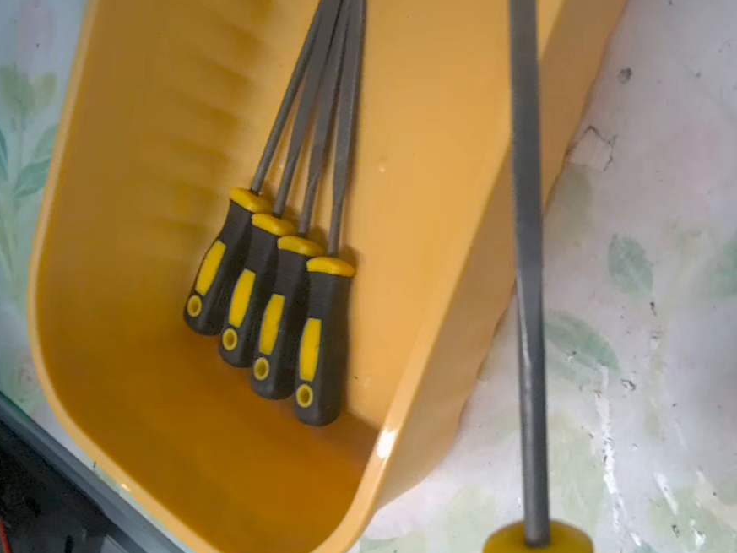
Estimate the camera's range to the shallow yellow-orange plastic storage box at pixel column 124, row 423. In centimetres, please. 23.0 cm
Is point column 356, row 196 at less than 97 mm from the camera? nope
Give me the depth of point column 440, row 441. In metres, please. 0.191 m
